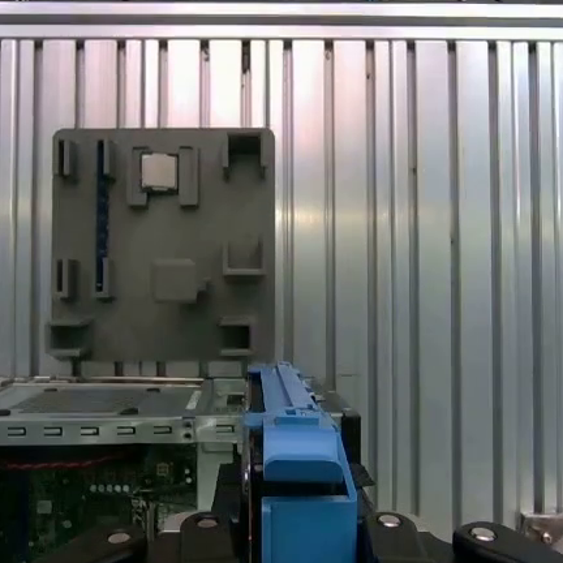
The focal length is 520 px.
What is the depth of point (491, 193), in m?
0.496
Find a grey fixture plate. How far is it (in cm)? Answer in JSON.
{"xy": [168, 244], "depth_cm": 48.1}
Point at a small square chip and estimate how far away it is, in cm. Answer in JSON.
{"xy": [158, 168], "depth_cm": 47.4}
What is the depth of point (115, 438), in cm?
31.3
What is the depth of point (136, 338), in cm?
47.8
